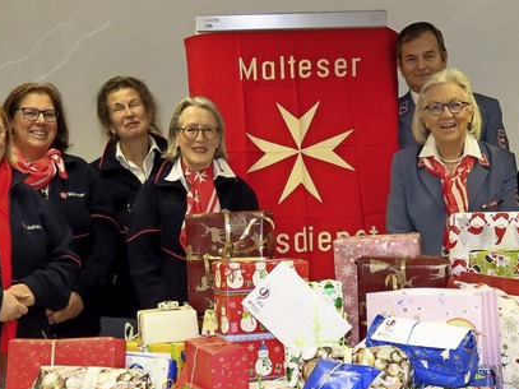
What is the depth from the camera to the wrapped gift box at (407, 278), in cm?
236.1
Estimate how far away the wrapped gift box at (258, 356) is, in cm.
232.2
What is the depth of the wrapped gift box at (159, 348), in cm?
226.0
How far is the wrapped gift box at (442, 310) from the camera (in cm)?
209.6
